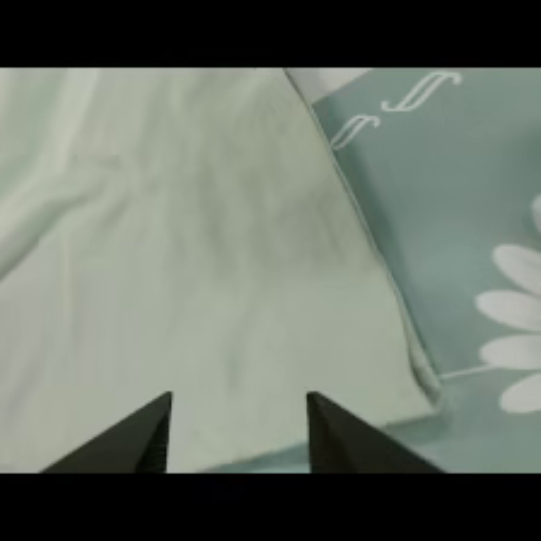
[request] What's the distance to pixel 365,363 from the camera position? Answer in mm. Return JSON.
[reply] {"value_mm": 266}
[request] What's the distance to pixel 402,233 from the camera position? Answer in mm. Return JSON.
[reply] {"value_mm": 247}
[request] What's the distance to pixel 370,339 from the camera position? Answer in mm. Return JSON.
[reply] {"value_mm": 263}
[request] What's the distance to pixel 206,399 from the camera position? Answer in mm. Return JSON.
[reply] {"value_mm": 333}
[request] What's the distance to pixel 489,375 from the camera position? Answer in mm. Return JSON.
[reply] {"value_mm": 238}
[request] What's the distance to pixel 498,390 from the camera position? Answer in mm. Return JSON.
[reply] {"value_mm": 237}
